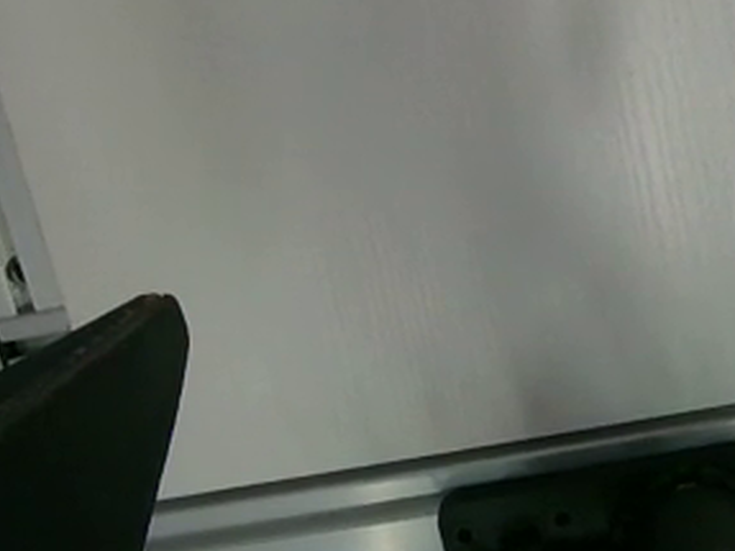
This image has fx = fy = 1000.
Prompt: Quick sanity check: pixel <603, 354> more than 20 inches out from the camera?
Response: Nope

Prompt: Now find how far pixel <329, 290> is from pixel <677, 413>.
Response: The vector from pixel <677, 413> to pixel <329, 290> has a length of 5.7 inches.

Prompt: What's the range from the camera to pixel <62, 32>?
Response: In this image, the depth of pixel <62, 32> is roughly 14.7 inches.

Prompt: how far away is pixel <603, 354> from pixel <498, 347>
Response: Taking depth into account, pixel <498, 347> and pixel <603, 354> are 1.6 inches apart.

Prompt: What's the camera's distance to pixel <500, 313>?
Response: Pixel <500, 313> sits 15.1 inches from the camera.

